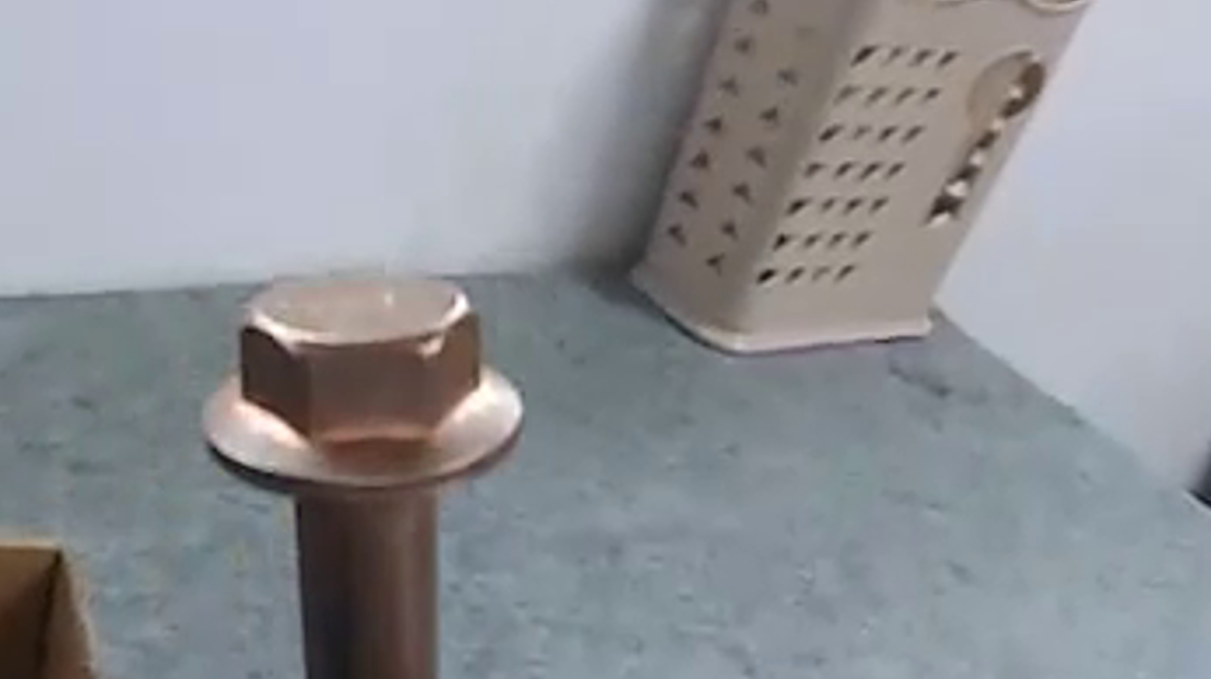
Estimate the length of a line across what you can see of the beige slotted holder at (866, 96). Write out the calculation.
True size ≈ 12.1 cm
Edges: (707, 65), (1003, 164)
Size in the image = √((1003 - 707)² + (164 - 65)²) = 312 px
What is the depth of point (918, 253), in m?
0.613
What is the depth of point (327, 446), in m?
0.102
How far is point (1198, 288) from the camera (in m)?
0.797
